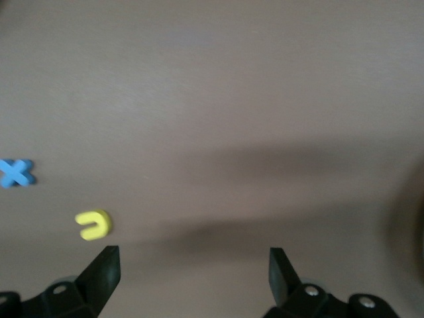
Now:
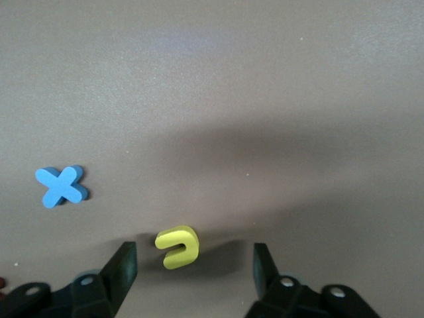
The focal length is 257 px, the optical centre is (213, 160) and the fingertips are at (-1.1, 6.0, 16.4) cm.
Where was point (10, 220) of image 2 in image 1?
out of view
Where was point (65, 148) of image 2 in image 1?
[21, 146]
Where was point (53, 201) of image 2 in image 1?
[8, 183]
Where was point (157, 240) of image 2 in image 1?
[77, 218]
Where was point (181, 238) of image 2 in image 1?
[94, 218]
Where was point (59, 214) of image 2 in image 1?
[11, 194]
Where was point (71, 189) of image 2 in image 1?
[22, 177]
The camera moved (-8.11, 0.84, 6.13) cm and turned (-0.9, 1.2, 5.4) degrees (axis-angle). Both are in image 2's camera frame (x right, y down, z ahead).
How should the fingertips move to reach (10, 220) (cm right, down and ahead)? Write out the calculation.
In image 1: out of view, so can't triangulate
Depth ≈ 16.1 cm
Right of the camera ≈ -12.9 cm
Down from the camera ≈ 3.9 cm
Offset = (right, down, depth) - fingertips = (-12.9, 3.9, 16.1) - (-1.1, 6.0, 16.4) = (-11.8, -2.1, -0.3) cm
If I closed now, would that point be between the fingertips? no
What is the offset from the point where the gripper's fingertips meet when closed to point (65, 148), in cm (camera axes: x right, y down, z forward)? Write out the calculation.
In image 1: (21, 146)
Lens distortion: small
With the camera's turn undone = (21, 146) rotated by (0.9, -1.2, -5.4) degrees = (12, 160)
Shift in x = 12 - 65 = -53 px
Pixels from centre = 12 - 213 = -201 px
Depth = (focal length · move right - pixels from centre · move ahead) / shift = (257 · (-8.11) - (-201) · 6.13) / (-53) = (-2084.27 - (-1232.13)) / (-53) = -852.14 / (-53) = 16.1 cm
Right of the camera = (x - centre x) · depth / focal length = (65 - 213) · 16.1 / 257 = -9.3 cm
Down from the camera = (y - centre y) · depth / focal length = (148 - 160) · 16.1 / 257 = -0.8 cm
Offset = (right, down, depth) - fingertips = (-9.3, -0.8, 16.1) - (-1.1, 6.0, 16.4) = (-8.2, -6.8, -0.3) cm
If I closed now, would that point be between the fingertips? no
